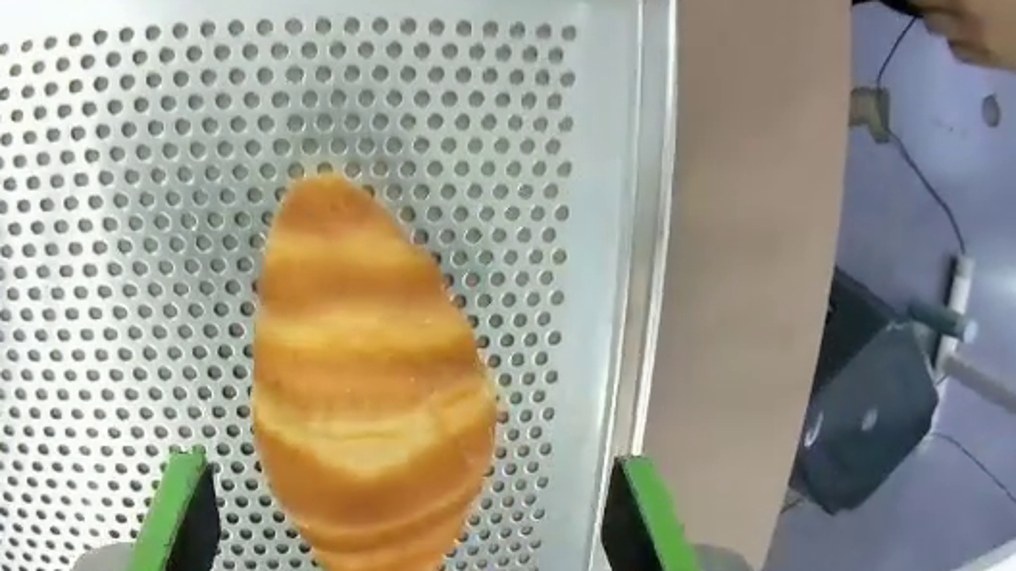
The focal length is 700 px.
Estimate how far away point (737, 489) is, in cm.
25.3
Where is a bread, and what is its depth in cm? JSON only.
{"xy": [372, 398], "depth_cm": 17.1}
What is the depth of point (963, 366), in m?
1.248
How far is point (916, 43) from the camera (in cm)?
114.2
